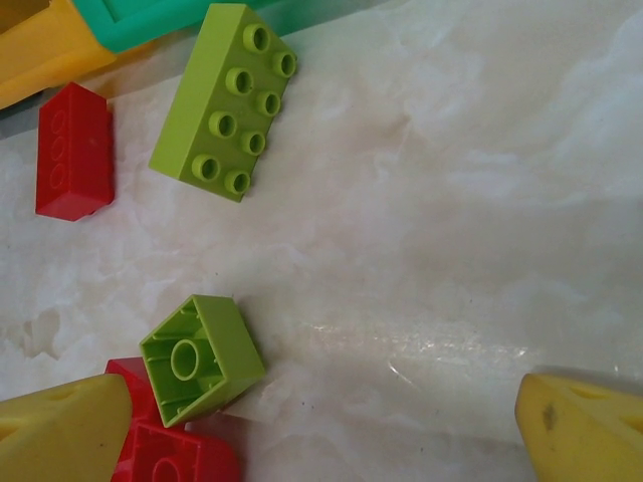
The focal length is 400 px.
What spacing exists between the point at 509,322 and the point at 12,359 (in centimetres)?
26.9

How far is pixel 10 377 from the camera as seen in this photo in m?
0.229

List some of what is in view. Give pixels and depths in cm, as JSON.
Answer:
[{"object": "red brick", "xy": [73, 151], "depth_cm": 19.1}]

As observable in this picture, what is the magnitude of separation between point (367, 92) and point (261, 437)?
0.125 meters

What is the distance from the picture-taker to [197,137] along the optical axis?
0.438ft

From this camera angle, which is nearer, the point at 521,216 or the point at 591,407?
the point at 591,407

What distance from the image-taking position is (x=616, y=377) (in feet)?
0.297

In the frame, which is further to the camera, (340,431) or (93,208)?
(93,208)

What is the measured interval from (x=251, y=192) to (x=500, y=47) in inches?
3.88

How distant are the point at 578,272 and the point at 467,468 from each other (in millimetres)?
58

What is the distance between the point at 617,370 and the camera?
91 millimetres

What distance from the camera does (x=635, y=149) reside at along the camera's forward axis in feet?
0.315

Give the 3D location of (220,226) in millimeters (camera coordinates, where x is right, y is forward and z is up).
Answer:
(-42, 163, 8)

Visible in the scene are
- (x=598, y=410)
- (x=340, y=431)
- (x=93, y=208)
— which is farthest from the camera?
(x=93, y=208)

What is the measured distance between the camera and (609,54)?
0.102 m

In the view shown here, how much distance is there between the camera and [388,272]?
123mm

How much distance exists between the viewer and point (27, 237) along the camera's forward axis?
9.76 inches

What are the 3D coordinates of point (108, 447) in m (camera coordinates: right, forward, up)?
(-0.046, 0.085, -0.044)
